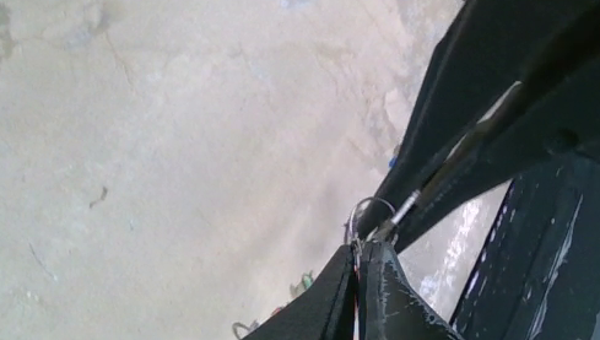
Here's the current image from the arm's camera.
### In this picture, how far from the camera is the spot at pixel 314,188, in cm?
Approx. 41.7 cm.

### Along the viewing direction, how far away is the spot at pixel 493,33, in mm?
Approx. 113 mm.

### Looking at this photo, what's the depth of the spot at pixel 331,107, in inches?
Approx. 17.3 in.

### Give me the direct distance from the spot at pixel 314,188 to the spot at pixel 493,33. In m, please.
Approx. 0.310 m.

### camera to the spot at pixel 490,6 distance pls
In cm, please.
Approx. 10.8 cm.

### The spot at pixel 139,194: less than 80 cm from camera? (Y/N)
Y.

